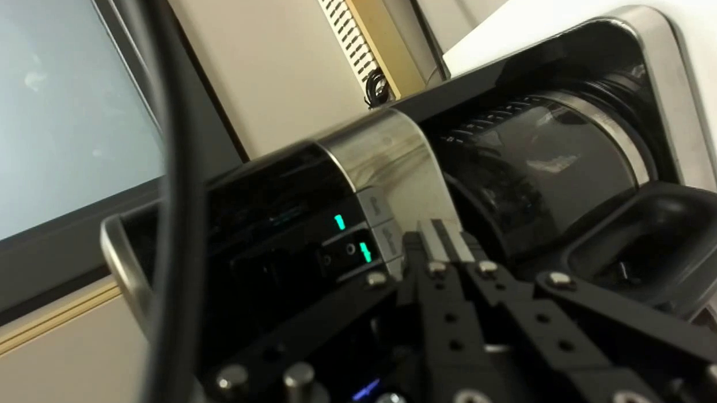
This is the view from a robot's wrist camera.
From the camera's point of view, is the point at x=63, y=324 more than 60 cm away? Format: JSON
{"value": false}

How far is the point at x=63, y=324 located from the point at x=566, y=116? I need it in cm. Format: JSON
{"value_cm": 43.8}

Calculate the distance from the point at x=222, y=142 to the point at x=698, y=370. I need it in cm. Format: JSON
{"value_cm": 52.7}

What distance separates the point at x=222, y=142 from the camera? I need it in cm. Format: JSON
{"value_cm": 54.3}

